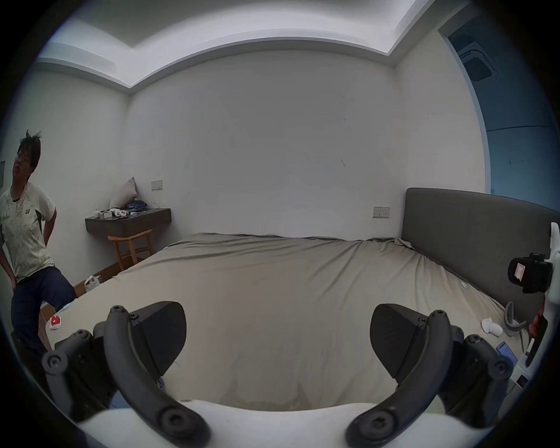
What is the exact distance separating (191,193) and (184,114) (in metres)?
0.819

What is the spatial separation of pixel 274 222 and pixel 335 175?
63.9cm

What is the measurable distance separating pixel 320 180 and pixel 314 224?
1.201 feet

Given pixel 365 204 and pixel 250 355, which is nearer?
pixel 250 355

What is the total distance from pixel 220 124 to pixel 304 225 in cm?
116.6

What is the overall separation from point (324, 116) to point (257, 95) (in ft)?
2.003

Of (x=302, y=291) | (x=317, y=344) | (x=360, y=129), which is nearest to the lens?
(x=317, y=344)

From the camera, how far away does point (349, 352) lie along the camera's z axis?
0.339 metres

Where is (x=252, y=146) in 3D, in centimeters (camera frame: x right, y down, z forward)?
(-23.0, -64.8, 126.1)

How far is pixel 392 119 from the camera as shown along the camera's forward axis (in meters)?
1.092

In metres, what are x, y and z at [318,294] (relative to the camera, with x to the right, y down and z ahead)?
(0.156, 0.286, 0.630)

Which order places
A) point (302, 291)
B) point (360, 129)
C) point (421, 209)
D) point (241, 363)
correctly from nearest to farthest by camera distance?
point (241, 363) → point (302, 291) → point (421, 209) → point (360, 129)

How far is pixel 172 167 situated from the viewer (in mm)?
1340

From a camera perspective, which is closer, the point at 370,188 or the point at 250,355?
the point at 250,355

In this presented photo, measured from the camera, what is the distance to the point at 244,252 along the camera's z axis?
1.048 m

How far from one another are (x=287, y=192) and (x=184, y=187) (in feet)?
3.173

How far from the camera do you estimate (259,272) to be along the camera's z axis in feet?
2.634

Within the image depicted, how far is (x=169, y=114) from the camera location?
1.214m

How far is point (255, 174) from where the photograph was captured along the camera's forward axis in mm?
1311

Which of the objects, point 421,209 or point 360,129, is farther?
point 360,129

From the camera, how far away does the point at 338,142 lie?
1.206 meters

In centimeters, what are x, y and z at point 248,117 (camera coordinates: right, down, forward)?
(-27.1, -90.7, 120.6)

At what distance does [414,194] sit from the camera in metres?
1.093
